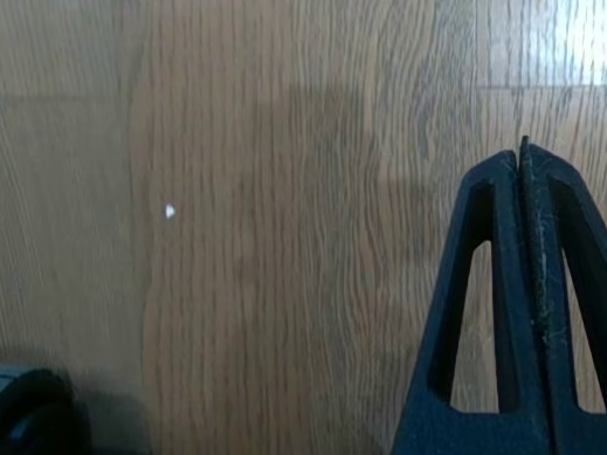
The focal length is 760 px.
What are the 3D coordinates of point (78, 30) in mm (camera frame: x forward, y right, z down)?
(558, -154, -138)

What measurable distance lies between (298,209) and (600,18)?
0.250m

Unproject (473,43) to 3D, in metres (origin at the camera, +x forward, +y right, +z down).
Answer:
(0.498, 0.115, -0.126)

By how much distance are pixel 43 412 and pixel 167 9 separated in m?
0.288

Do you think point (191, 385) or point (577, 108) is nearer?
point (577, 108)

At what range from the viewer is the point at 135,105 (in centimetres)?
55.9

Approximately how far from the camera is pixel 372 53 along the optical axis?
1.689 ft

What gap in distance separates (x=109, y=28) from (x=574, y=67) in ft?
1.065

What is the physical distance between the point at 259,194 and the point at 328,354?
0.128 metres

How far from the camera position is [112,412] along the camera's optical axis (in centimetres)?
60.9

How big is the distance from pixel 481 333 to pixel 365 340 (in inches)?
3.38

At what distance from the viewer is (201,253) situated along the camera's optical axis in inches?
22.40

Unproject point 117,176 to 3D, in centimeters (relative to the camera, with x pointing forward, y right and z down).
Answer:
(57.2, -13.0, -3.8)

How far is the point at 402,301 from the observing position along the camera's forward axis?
1.780ft

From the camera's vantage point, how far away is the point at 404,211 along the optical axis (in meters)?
0.530

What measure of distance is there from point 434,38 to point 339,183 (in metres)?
0.121

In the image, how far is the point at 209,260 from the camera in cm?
56.9

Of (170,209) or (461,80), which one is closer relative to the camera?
(461,80)

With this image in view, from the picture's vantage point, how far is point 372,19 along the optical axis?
20.10 inches

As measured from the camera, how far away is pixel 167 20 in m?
0.543

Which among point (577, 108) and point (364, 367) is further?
point (364, 367)
